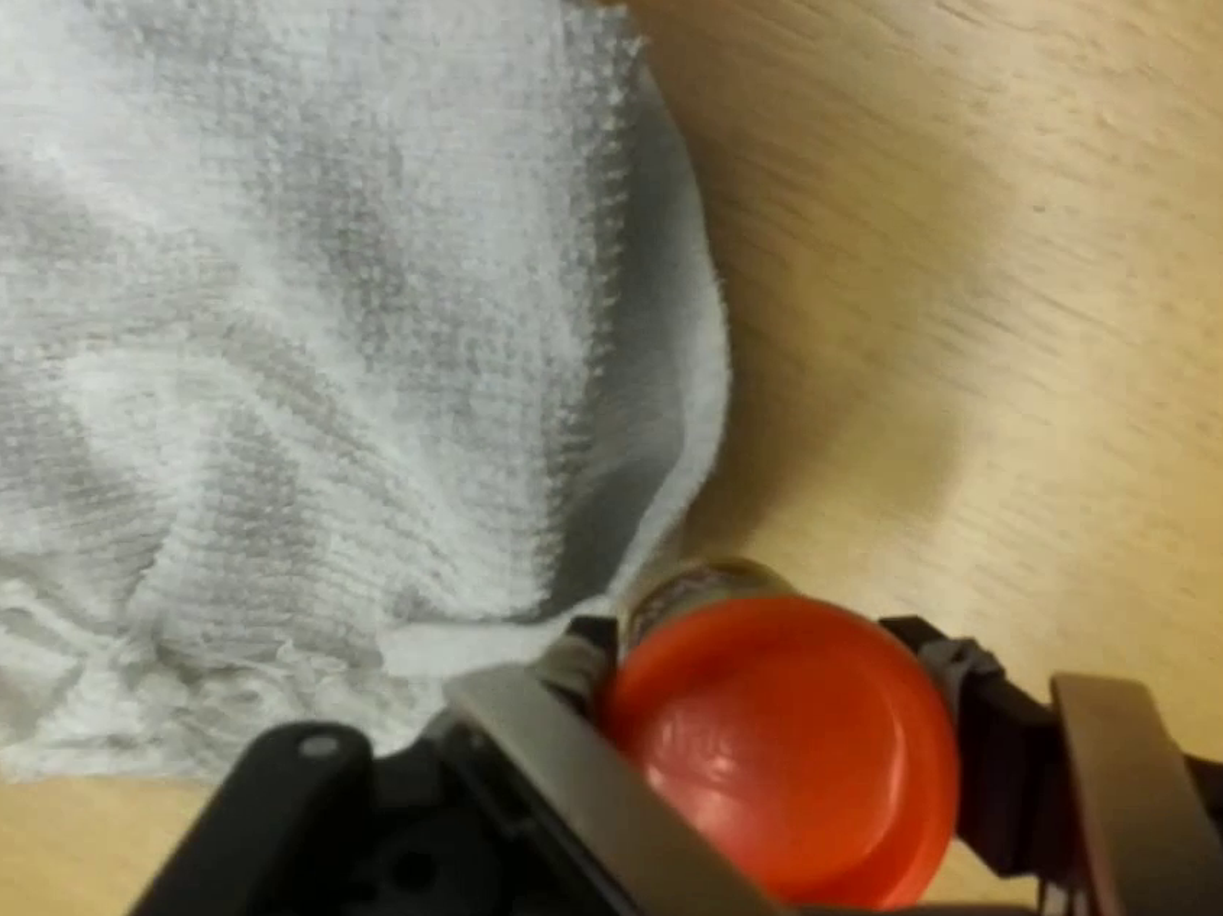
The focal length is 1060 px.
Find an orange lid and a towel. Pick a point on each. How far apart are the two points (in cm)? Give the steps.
Orange lid: pixel (775, 715), depth ≈ 13.3 cm
Towel: pixel (190, 295), depth ≈ 24.1 cm
Offset across the image ≈ 13.4 cm
Depth offset = 24.1 − 13.3 = 10.8 cm
Straight-line distance = √(offset across the image² + depth offset²) = √(13.4² + 10.8²) = 17.2 cm
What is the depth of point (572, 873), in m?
0.092
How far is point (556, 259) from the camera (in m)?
0.198
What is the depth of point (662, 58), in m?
0.215
